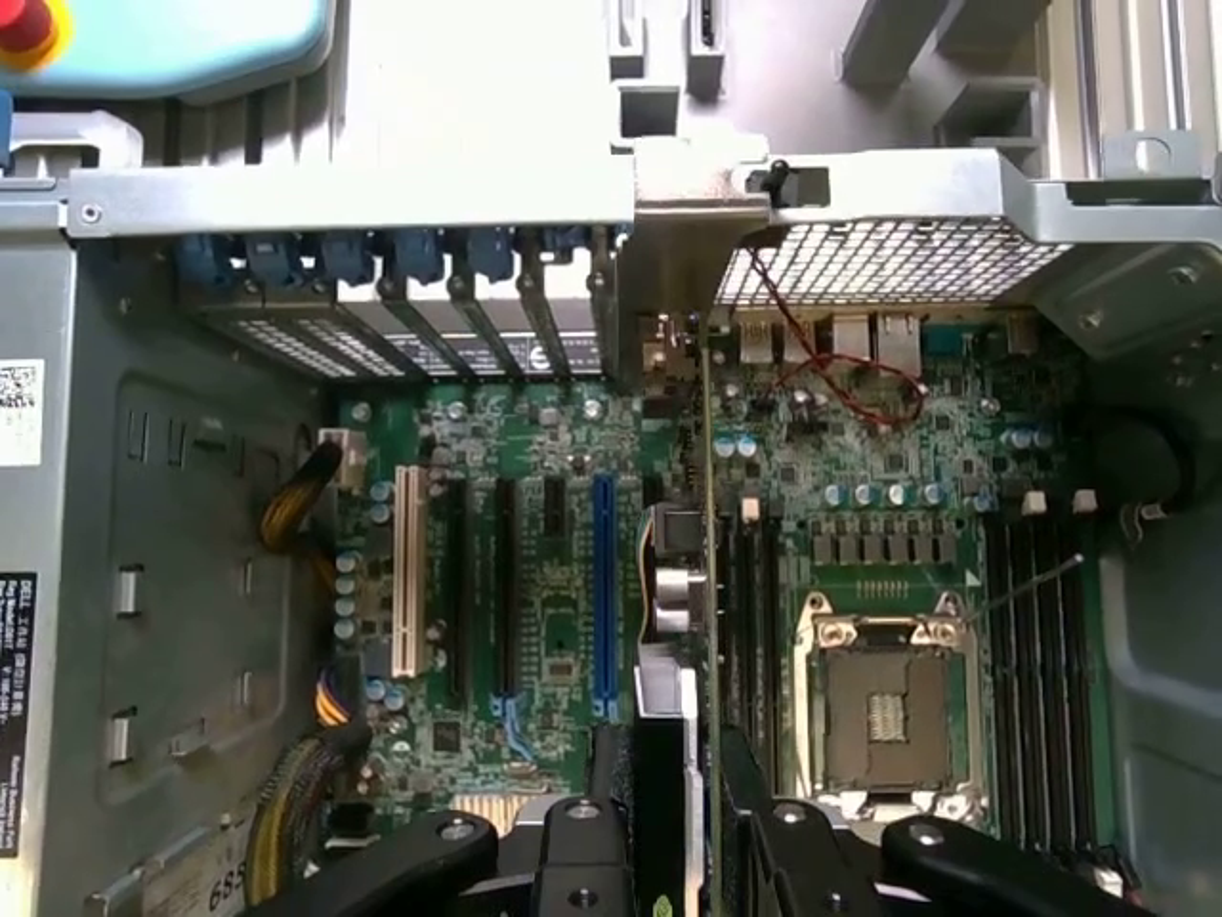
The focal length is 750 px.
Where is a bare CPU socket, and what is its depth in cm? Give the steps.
Location: (884, 696)
Edges: (887, 650), (889, 791)
Apparent size = √((889 − 887)² + (791 − 650)²) = 141 px
Actual size ≈ 5.7 cm
Distance = focal length × actual size / apparent size = 750 × 5.7 / 141 = 30.3 cm
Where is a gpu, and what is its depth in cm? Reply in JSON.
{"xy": [661, 755], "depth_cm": 11.3}
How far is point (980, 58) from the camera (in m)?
0.35
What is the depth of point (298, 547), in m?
0.30
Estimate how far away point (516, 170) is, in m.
0.18
